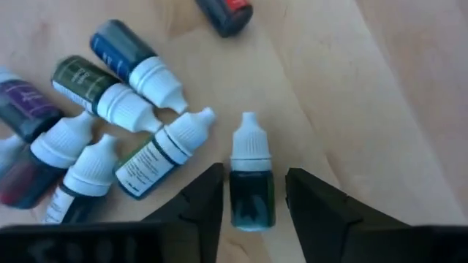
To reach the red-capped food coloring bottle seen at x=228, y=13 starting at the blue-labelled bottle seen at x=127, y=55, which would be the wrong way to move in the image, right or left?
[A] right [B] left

[B] left

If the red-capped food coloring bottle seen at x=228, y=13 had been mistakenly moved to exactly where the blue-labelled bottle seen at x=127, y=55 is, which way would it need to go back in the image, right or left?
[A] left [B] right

[B] right

